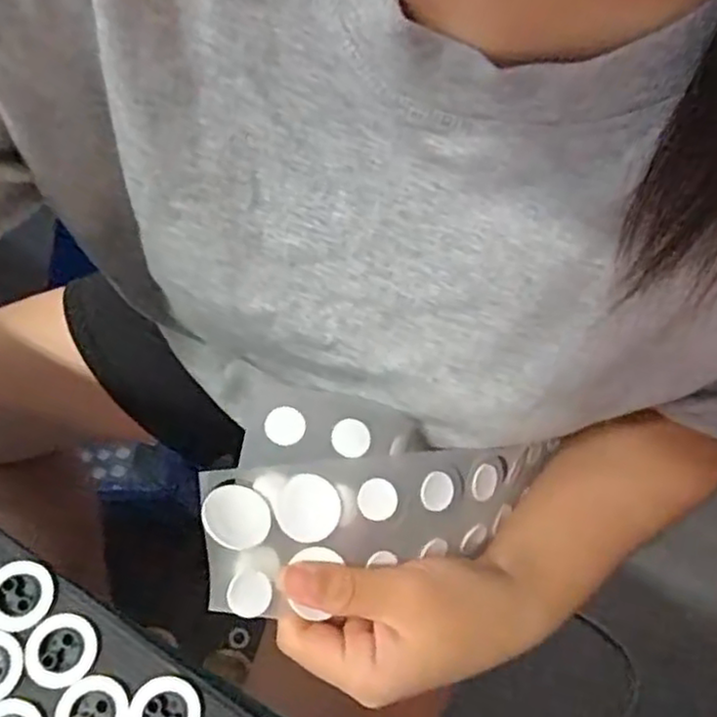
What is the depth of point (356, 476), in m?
0.299
